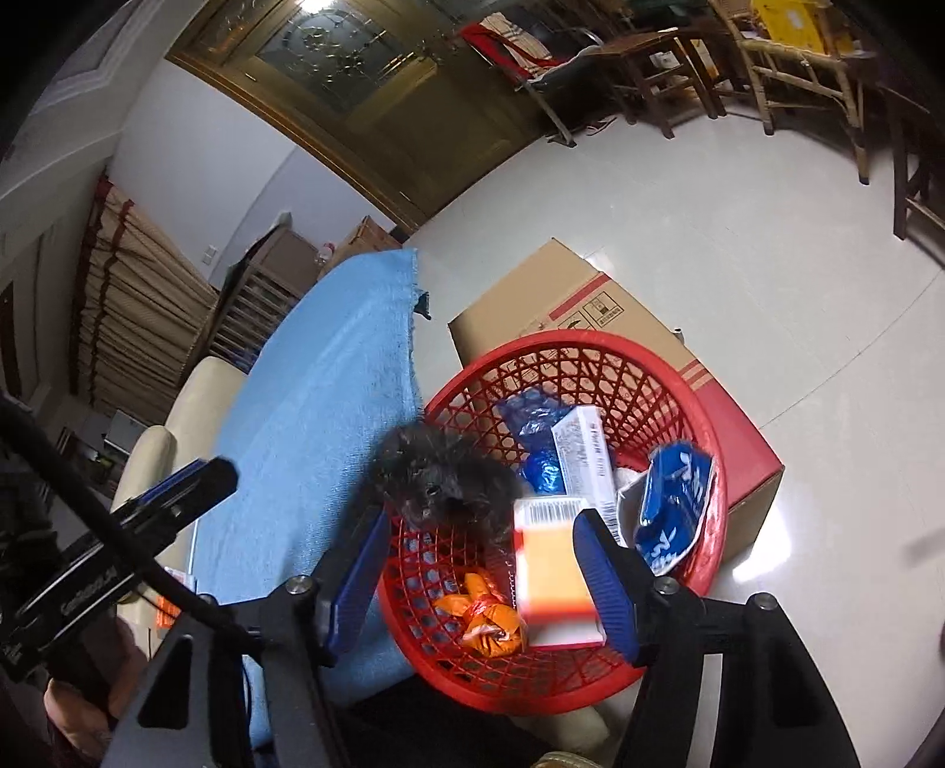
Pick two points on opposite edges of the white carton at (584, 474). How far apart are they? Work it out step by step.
True size ≈ 3.6 cm
Edge pixels: (563, 480), (613, 468)
Apparent size = √((613 - 563)² + (480 - 468)²) = 51 px
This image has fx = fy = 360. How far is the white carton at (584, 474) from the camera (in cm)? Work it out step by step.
Depth = focal length · true size / apparent size = 360 · 3.6 / 51 = 25.4 cm
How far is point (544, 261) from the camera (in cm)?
50.0
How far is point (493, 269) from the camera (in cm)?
149.2
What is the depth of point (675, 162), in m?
1.029
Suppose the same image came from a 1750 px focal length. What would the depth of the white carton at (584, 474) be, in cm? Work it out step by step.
Depth = focal length · true size / apparent size = 1750 · 3.6 / 51 = 123.5 cm
